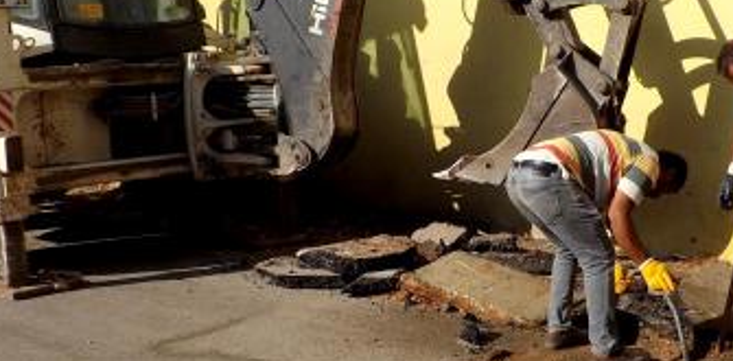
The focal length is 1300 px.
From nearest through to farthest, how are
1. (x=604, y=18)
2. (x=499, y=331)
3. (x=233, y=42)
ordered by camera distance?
(x=499, y=331)
(x=604, y=18)
(x=233, y=42)

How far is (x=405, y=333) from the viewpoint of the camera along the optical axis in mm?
6559

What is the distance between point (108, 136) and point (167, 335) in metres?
1.95

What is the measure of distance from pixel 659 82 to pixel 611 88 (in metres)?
1.15

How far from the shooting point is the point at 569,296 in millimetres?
6004

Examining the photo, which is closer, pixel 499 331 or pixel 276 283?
pixel 499 331

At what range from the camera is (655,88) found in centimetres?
750

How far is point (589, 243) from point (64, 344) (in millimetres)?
2703

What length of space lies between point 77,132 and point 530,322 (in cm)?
323

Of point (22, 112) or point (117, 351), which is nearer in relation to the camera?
point (117, 351)

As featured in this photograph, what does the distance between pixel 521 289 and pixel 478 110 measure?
2117mm

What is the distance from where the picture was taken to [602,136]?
5.86 m

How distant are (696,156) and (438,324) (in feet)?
6.13

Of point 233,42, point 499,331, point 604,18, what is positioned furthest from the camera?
point 233,42

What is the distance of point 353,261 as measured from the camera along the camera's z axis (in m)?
7.53

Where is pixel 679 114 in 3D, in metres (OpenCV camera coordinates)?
(1.80, -0.38, 7.38)

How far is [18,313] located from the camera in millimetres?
7308

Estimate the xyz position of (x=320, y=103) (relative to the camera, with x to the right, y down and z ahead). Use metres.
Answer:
(-0.27, -0.46, 7.85)

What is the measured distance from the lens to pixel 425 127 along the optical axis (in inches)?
357

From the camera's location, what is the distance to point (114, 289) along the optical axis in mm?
7818

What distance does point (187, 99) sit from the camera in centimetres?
836

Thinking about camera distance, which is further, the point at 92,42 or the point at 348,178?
the point at 348,178

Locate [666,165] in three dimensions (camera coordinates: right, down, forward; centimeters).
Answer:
(138, -7, 592)
